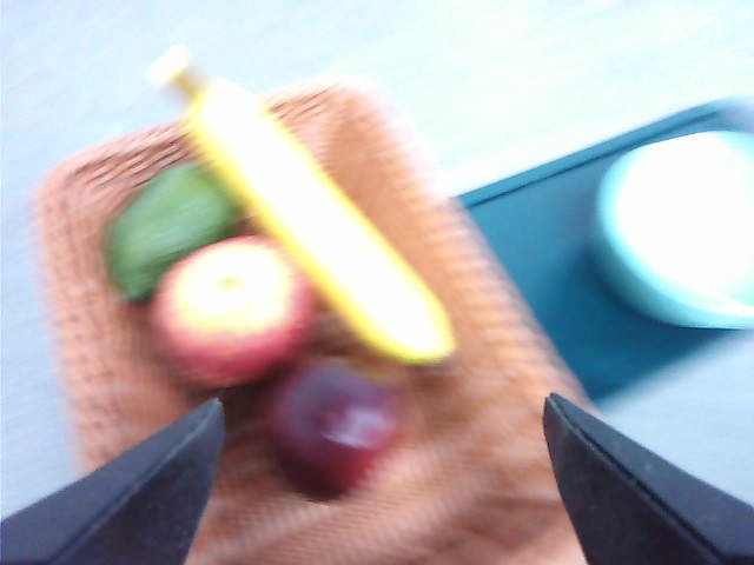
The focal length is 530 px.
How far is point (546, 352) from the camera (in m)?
0.312
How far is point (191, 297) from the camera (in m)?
0.238
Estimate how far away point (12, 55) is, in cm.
41.8
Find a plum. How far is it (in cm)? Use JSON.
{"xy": [335, 424], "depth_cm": 22.1}
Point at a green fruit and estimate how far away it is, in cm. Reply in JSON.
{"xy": [171, 225], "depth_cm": 27.4}
